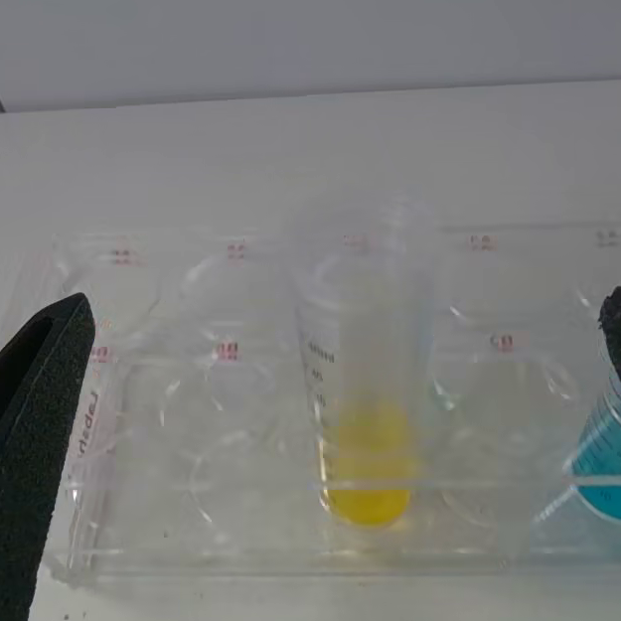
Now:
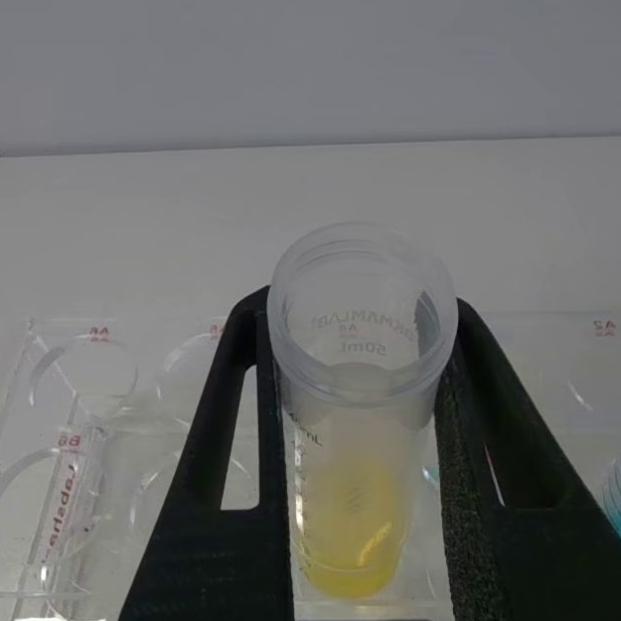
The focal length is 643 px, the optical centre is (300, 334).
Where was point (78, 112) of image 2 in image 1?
[83, 64]
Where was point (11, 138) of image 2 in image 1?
[17, 95]
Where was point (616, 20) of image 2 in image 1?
out of view
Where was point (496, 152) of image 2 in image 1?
[493, 95]
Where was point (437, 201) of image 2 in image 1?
[438, 141]
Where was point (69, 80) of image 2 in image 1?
[73, 31]
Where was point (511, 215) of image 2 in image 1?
[510, 152]
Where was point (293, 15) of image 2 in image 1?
out of view
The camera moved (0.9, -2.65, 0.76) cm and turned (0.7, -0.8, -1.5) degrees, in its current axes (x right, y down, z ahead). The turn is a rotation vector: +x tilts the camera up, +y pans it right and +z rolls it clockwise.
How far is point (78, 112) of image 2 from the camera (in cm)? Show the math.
Match in image 1: (83, 64)
Lens distortion: small
Corrected for the turn = (83, 64) rotated by (-0.7, 0.8, 1.5) degrees = (101, 69)
Parallax in y = 69 − 112 = -43 px
Pixels from centre = 69 − 334 = -265 px
Depth = (focal length × move down − pixels from centre × move ahead) ÷ parallax = (643 × (-2.65) − (-265) × 0.76) ÷ (-43) = (-1703.95 − (-201.4)) ÷ (-43) = -1502.55 ÷ (-43) = 34.9 cm
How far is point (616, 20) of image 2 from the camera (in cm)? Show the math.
Match in image 1: out of view, so can't triangulate
Depth ≈ 29.6 cm
